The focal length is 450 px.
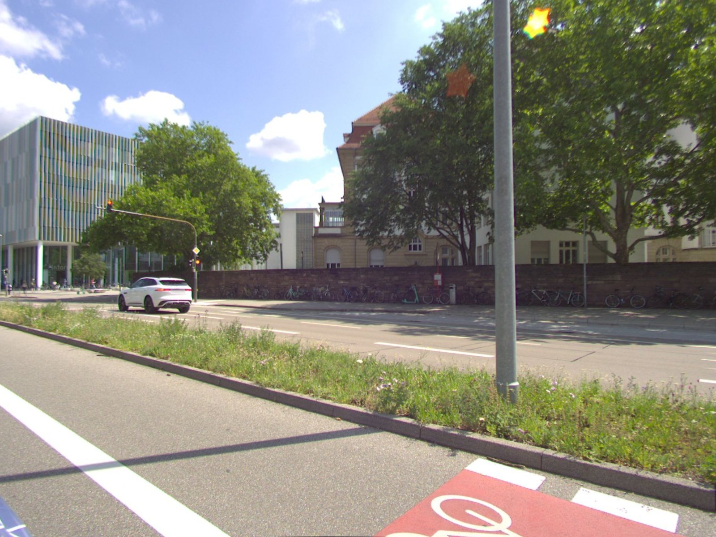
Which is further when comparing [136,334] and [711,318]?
[711,318]

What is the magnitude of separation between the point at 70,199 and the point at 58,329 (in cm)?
7691

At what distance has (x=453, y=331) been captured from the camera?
14.8 m

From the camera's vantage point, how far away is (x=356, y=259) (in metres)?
47.2

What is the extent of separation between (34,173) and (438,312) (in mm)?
77366

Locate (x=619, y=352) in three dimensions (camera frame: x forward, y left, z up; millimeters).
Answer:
(10164, -5739, -1803)

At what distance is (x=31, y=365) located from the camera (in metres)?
7.27

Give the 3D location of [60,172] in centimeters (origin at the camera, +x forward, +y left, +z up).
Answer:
(7288, 5031, 1576)

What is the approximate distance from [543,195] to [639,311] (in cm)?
677

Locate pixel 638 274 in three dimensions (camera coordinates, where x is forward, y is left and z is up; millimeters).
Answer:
(22814, -13778, -305)

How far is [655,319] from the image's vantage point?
17.3 m

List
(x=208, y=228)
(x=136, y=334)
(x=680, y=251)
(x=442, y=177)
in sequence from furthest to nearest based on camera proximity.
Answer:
1. (x=680, y=251)
2. (x=208, y=228)
3. (x=442, y=177)
4. (x=136, y=334)

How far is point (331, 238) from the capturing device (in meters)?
47.2

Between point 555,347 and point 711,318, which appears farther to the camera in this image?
point 711,318

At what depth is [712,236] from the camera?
45750mm

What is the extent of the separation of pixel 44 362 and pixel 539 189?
58.7 feet

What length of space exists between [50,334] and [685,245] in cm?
5569

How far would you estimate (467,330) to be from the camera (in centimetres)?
1580

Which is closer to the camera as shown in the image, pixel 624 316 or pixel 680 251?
pixel 624 316

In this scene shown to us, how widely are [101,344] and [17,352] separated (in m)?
1.64

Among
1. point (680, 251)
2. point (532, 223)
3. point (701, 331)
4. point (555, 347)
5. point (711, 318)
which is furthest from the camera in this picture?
point (680, 251)

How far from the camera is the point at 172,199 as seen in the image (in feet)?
115

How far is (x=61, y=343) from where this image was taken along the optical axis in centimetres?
957
